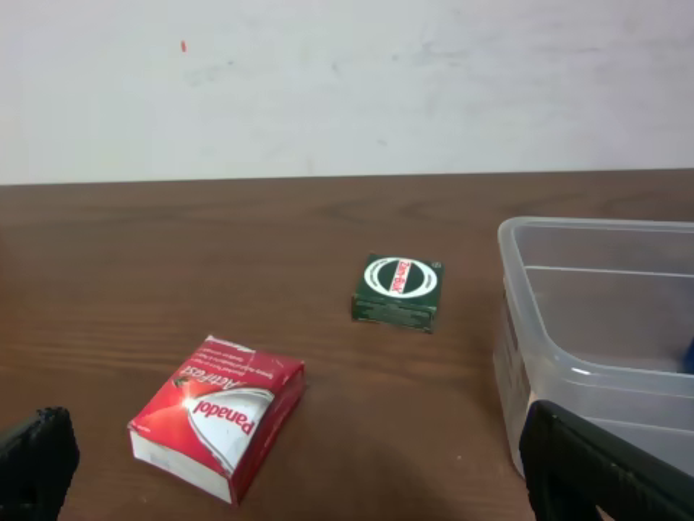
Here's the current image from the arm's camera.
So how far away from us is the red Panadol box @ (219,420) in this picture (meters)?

Around 0.255 meters.

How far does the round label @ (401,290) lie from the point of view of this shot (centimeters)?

Around 35.7 centimeters.

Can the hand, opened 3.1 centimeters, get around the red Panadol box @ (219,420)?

Nope.

